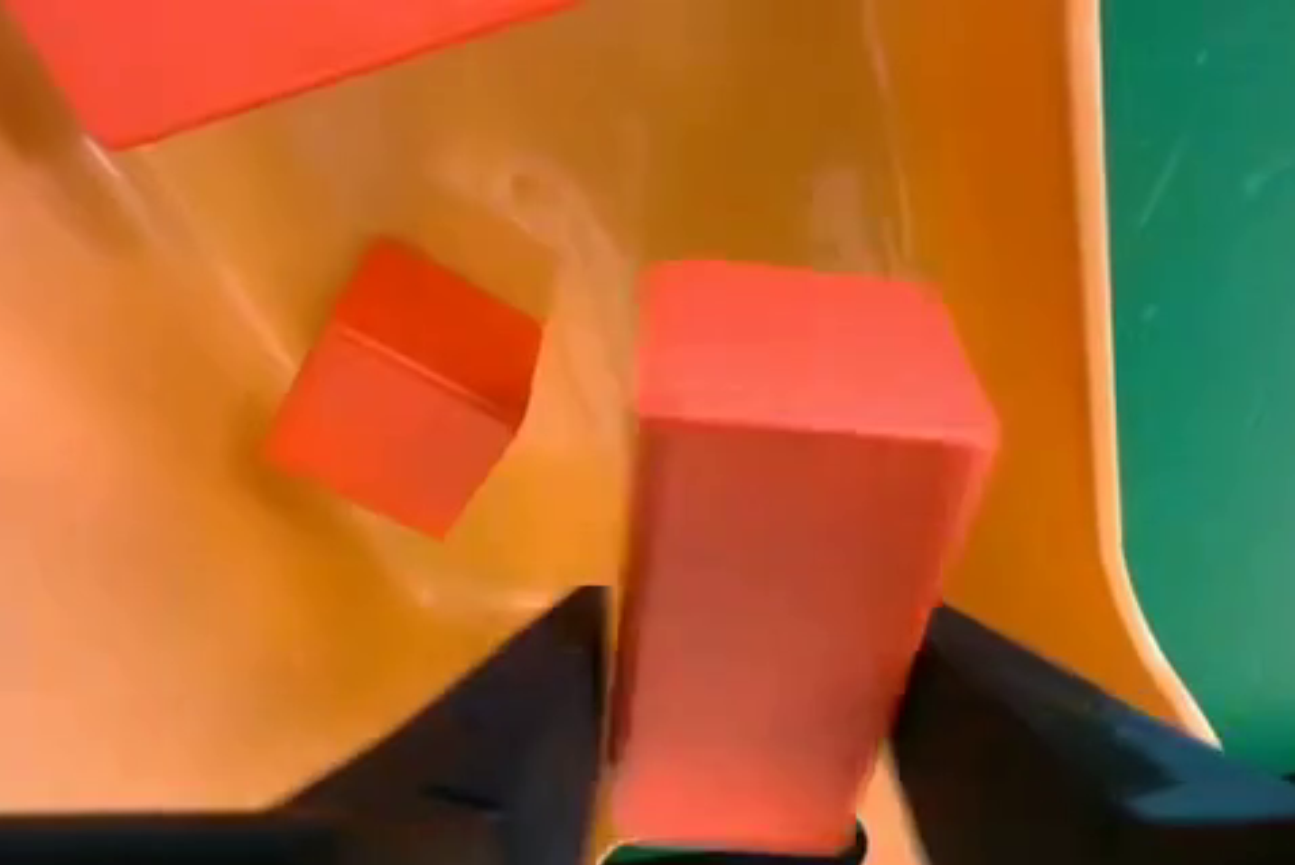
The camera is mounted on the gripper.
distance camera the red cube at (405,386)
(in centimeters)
~13.5 centimeters
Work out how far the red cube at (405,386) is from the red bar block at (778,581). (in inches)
~3.1 inches
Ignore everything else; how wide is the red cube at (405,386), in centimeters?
~3.2 centimeters
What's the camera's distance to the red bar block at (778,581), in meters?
~0.080 meters
